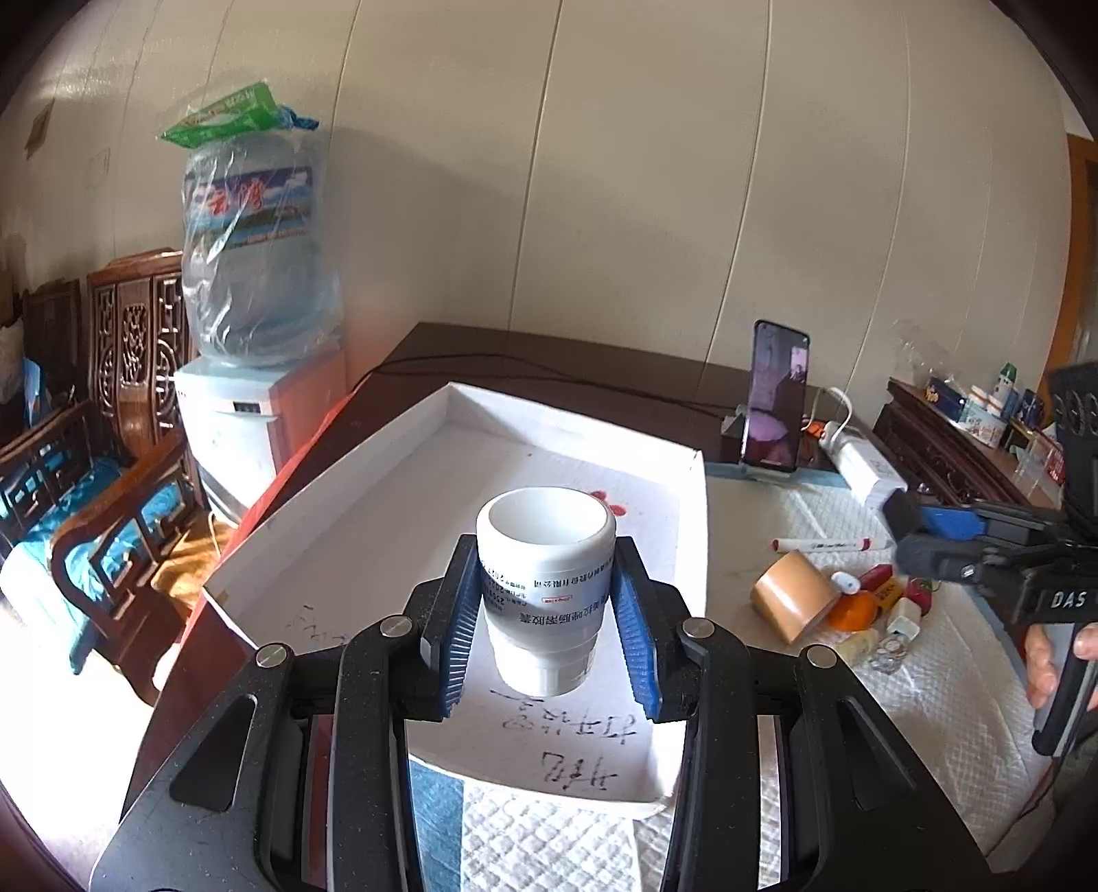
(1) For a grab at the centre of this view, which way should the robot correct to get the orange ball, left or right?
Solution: right
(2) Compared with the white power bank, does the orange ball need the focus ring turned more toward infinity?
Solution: no
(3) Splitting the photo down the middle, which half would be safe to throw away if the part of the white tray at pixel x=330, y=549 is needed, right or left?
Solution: right
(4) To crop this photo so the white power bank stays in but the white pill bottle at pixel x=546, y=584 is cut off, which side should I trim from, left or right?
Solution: left
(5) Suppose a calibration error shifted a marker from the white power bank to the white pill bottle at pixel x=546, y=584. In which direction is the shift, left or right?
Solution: left
